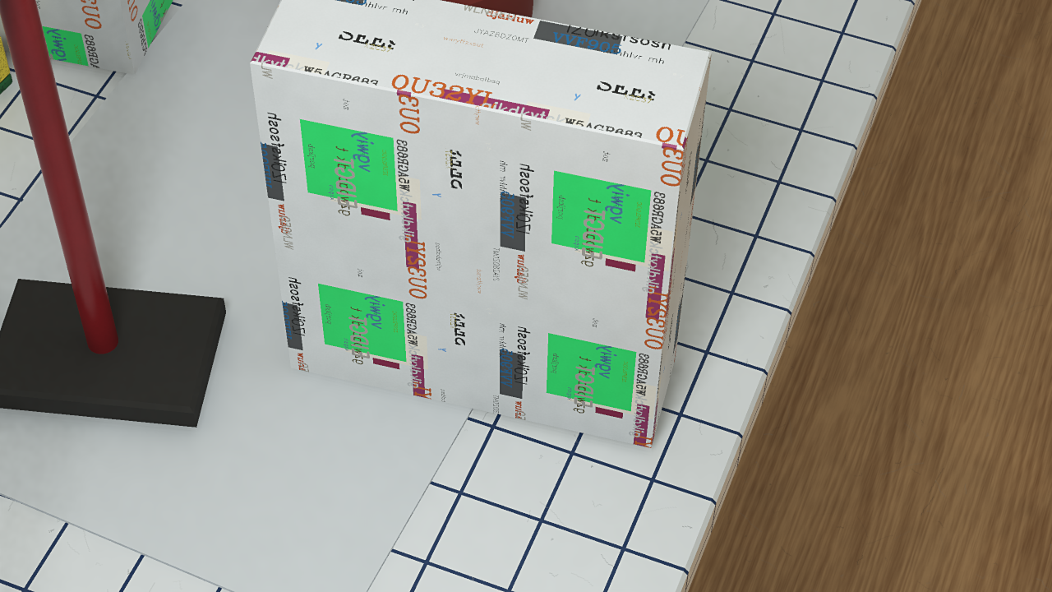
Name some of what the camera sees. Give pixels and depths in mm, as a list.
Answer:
- box (482, 205): 802 mm

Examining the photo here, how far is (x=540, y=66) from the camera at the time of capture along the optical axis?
2.533 ft

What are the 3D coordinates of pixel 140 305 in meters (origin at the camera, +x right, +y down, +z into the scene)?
(-0.180, 0.004, 0.931)

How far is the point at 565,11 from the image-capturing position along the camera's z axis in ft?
3.538

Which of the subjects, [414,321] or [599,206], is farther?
[414,321]

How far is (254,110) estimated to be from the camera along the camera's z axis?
103.0cm

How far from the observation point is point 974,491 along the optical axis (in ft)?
5.693

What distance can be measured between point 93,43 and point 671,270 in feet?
1.244

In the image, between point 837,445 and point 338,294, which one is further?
point 837,445

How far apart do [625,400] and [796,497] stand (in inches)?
34.67

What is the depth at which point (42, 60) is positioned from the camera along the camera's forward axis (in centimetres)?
77.0

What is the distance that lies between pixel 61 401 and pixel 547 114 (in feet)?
0.937

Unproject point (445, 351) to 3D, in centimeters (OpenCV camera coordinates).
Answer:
(-3.6, 2.5, 88.6)

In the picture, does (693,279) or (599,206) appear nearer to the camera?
(599,206)

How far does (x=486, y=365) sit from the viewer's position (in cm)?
88.6

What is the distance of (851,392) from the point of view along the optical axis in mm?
1799

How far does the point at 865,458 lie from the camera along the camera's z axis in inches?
69.10

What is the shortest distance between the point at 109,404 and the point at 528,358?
19.0cm
